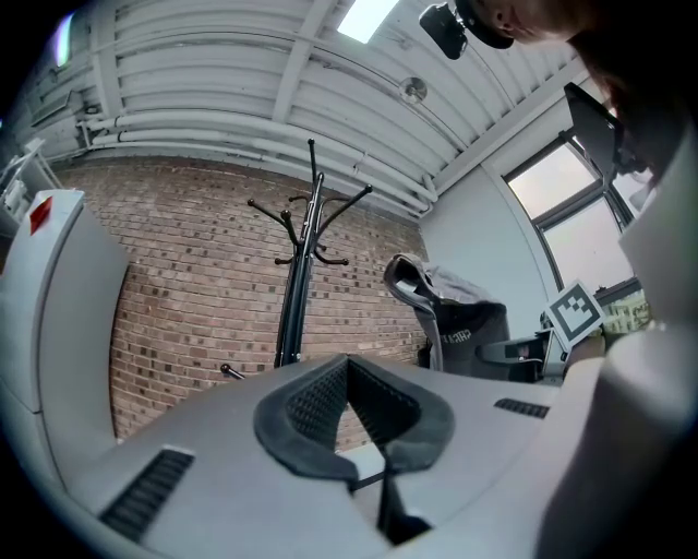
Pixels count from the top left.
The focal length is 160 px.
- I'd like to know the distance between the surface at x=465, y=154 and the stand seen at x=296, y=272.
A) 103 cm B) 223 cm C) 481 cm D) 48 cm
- B) 223 cm
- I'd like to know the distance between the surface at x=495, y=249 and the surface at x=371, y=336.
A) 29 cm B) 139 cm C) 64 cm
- B) 139 cm
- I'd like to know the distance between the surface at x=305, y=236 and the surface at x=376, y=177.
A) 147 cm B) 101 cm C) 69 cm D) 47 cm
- A) 147 cm
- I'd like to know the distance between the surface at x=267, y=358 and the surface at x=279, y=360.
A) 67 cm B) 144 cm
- A) 67 cm
